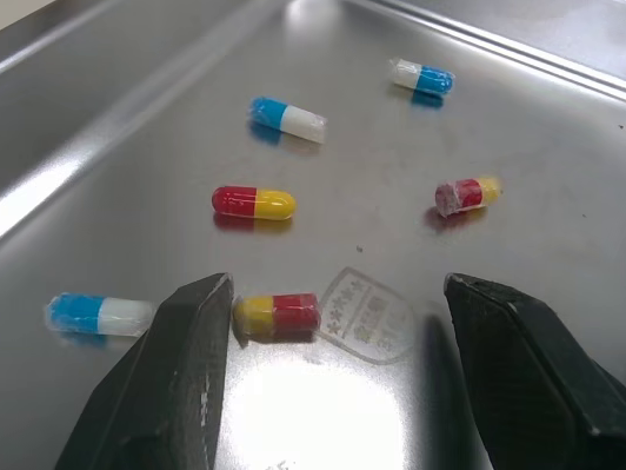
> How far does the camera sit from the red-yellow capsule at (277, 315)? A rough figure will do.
4 in
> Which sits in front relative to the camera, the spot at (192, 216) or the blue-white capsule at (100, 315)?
the blue-white capsule at (100, 315)
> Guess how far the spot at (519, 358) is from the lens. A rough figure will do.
3 in
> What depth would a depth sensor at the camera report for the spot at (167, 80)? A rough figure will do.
6 in
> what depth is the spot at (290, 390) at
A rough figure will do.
4 in
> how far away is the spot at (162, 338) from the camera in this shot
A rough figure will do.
3 in
